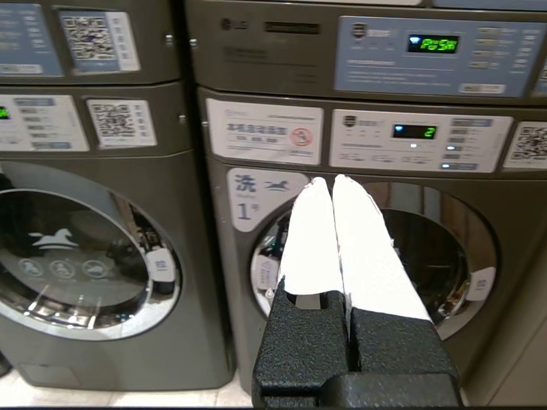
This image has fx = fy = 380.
**Question:** Is the surface at 448,46 nearer to the camera than the surface at 431,148, or the other way round?
**Answer:** surface at 448,46

**Question:** distance the surface at 431,148 and the surface at 233,228
In centimeters, please. Roughly is fine. Just the number.
**Answer:** 41

**Question:** Nearer to camera: the surface at 412,38, or the surface at 186,269?
**Answer:** surface at 412,38

